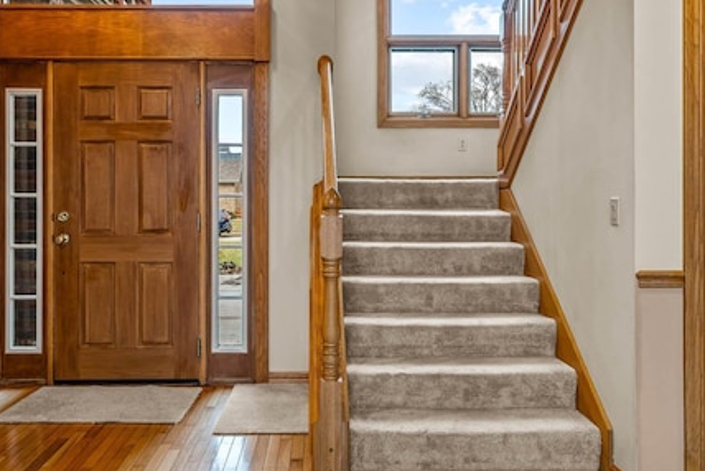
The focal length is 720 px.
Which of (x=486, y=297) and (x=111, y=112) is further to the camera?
(x=111, y=112)

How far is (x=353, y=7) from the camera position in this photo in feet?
19.2

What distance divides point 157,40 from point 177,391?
86.1 inches

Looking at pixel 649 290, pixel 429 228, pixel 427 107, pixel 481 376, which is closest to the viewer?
pixel 649 290

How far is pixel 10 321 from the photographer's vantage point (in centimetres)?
461

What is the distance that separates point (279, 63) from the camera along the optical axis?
179 inches

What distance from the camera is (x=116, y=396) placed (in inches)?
170

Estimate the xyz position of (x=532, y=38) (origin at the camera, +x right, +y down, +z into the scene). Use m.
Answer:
(0.99, -1.09, 3.93)

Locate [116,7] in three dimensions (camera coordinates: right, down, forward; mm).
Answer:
(-1486, -1434, 4428)

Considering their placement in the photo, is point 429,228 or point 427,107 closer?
point 429,228

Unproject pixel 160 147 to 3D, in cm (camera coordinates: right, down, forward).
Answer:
(-123, -56, 456)

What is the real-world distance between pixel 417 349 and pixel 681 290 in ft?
4.04

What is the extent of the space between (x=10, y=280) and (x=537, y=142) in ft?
11.0

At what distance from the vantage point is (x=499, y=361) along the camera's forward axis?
3444 mm

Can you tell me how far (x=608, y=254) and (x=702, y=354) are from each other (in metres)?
0.50

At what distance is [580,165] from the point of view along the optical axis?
323cm

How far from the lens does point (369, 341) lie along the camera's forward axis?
3.48 metres

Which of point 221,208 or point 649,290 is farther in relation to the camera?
point 221,208

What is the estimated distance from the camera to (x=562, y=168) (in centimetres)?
347

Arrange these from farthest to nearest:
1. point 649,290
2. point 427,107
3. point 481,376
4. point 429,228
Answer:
point 427,107, point 429,228, point 481,376, point 649,290

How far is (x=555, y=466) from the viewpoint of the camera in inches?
120

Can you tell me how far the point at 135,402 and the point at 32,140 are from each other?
181cm

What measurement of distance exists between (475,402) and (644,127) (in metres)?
1.39
